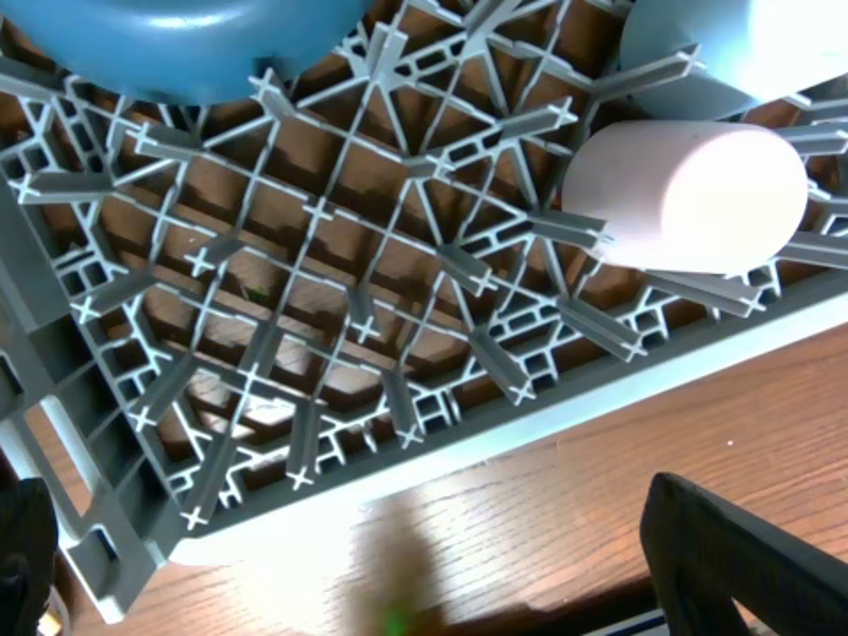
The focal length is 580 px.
need width of the white cup at x=693, y=184
6.0 cm
